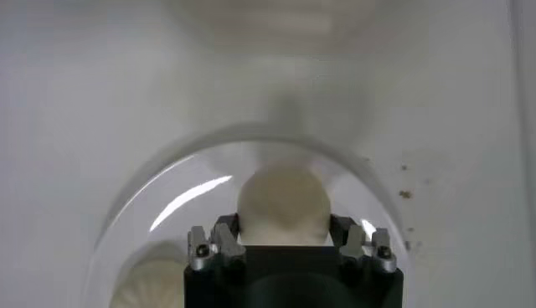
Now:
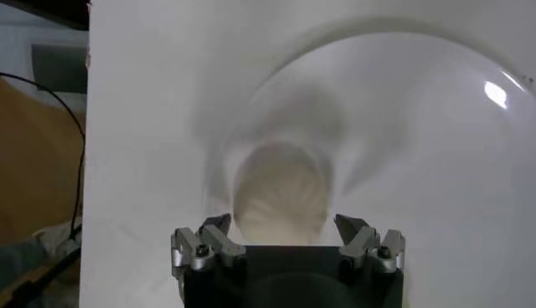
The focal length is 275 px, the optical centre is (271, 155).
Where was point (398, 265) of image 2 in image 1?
on the gripper
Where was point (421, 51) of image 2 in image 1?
[263, 154]
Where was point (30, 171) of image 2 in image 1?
out of view
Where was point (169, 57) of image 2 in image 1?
[52, 177]
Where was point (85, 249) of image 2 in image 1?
out of view
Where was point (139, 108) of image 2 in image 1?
[24, 226]
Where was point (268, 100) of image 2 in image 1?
[137, 209]
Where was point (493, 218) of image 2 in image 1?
hidden
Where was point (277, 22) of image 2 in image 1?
[147, 139]
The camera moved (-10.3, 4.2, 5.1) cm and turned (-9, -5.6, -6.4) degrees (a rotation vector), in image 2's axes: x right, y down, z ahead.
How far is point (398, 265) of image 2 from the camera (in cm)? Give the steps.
In image 1: it moves with the camera, so can't triangulate
Depth ≈ 15.0 cm
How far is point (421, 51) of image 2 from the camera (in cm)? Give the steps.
In image 1: (263, 154)
Lens distortion: small
With the camera's turn undone = (263, 154) rotated by (9, 5.6, 6.4) degrees = (293, 111)
Shift in x = 293 - 421 = -128 px
Pixels from centre = 293 - 271 = 22 px
Depth = (focal length × move right - pixels from centre × move ahead) / shift = (275 × (-10.3) - 22 × 5.1) / (-128) = (-2832.5 - 112.2) / (-128) = -2944.7 / (-128) = 23.0 cm
